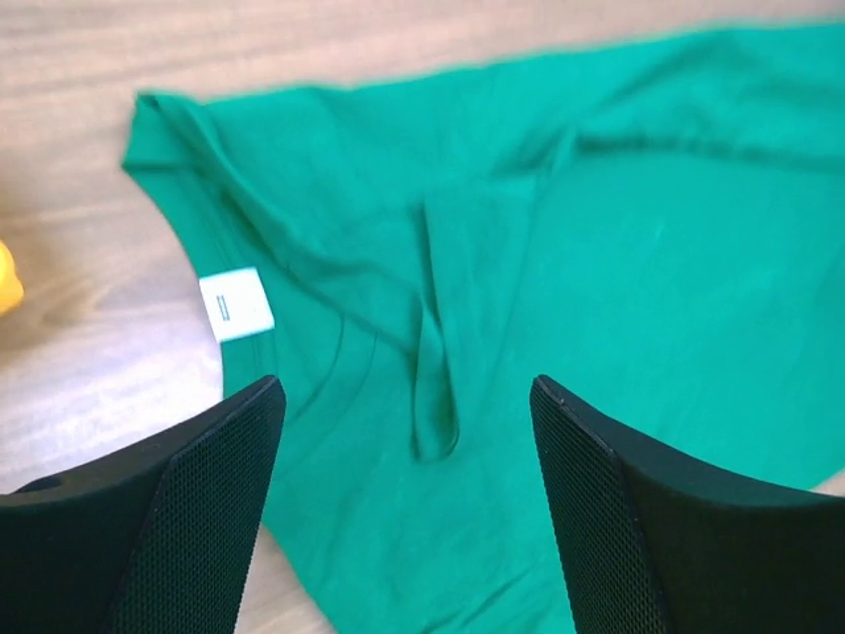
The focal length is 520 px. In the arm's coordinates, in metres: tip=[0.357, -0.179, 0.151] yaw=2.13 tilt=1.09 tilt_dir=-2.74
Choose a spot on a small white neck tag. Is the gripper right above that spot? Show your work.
Small white neck tag: at (239, 311)
Spot straight below the gripper: (341, 396)
Offset right in the picture ≈ -0.055 m
Offset up in the picture ≈ 0.044 m
Picture right, in the arm's axes = (cos(yaw), sin(yaw)) = (cos(2.13), sin(2.13)) = (-0.531, 0.848)
Picture up, in the arm's axes = (-sin(yaw), cos(yaw)) = (-0.848, -0.531)
Move = offset right × picture right + offset up × picture up = -0.055 × (-0.531, 0.848) + 0.044 × (-0.848, -0.531) = (-0.008, -0.070) m
New position = tip + move = (0.357, -0.179) + (-0.008, -0.070) = (0.349, -0.249) m
Length of the move = √((-0.008)² + (-0.070)²) = 0.070 m
Lined up (within 0.02 m)? 0.070 ≥ 0.02, so no
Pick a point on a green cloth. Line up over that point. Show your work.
Green cloth: at (614, 221)
Spot straight below the gripper: (341, 396)
Offset right in the picture ≈ 0.183 m
Offset up in the picture ≈ 0.120 m
Picture right, in the arm's axes = (cos(yaw), sin(yaw)) = (cos(2.13), sin(2.13)) = (-0.531, 0.848)
Picture up, in the arm's axes = (-sin(yaw), cos(yaw)) = (-0.848, -0.531)
Move = offset right × picture right + offset up × picture up = 0.183 × (-0.531, 0.848) + 0.120 × (-0.848, -0.531) = (-0.199, 0.091) m
New position = tip + move = (0.357, -0.179) + (-0.199, 0.091) = (0.158, -0.088) m
Length of the move = √((-0.199)² + 0.091²) = 0.219 m
Lined up before moving (within 0.02 m)? 0.219 ≥ 0.02, so no
